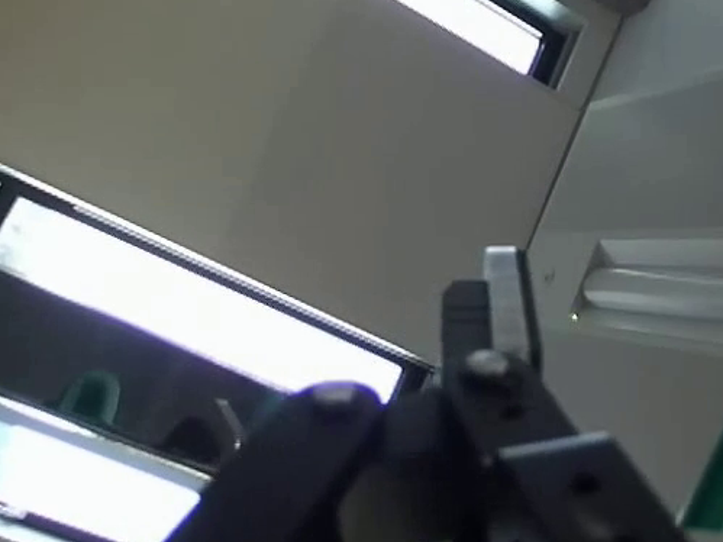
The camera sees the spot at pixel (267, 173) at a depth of 346.0 centimeters.
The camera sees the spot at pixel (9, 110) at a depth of 326.4 centimeters.
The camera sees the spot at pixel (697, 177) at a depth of 205.7 centimeters.
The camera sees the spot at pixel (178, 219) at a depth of 340.5 centimeters.
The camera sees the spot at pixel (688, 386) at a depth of 179.3 centimeters.
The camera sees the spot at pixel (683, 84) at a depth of 227.4 centimeters.
